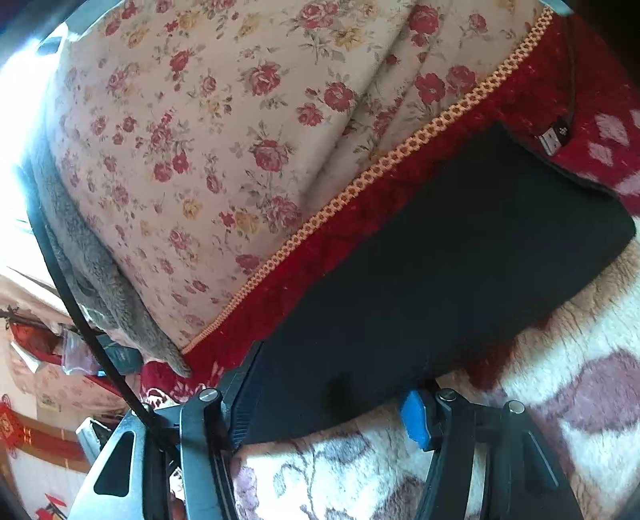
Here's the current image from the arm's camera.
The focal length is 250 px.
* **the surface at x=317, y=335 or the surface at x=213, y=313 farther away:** The surface at x=213, y=313.
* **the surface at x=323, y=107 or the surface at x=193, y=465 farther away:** The surface at x=323, y=107.
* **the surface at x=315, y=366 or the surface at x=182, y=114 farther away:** The surface at x=182, y=114.
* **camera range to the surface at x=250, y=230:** 210 millimeters.
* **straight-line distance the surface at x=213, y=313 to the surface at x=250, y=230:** 164 millimeters.
